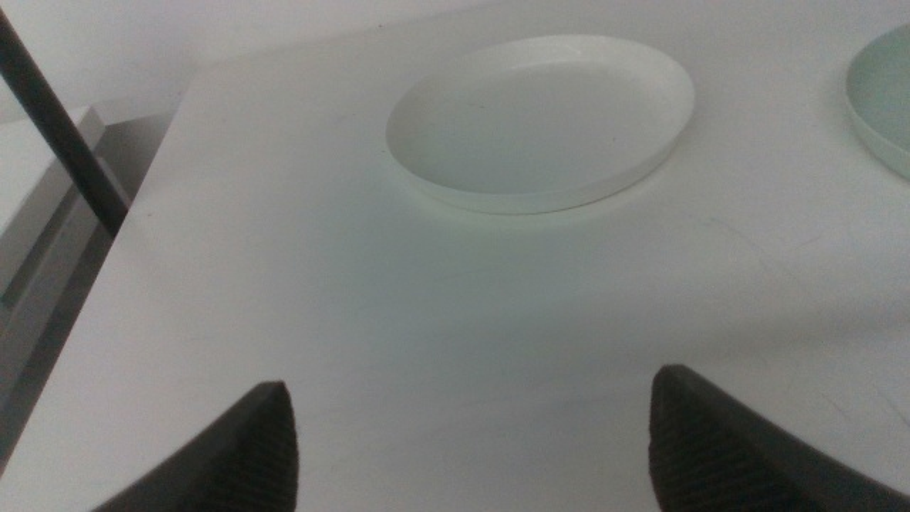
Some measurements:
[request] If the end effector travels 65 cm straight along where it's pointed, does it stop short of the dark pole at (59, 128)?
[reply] no
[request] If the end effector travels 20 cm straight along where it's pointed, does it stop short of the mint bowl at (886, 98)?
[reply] yes
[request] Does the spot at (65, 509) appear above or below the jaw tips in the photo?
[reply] below
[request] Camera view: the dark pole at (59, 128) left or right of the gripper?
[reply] left
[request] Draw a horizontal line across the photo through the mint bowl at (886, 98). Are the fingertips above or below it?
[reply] below
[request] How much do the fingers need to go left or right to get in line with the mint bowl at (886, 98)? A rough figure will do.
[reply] 24 cm to the right
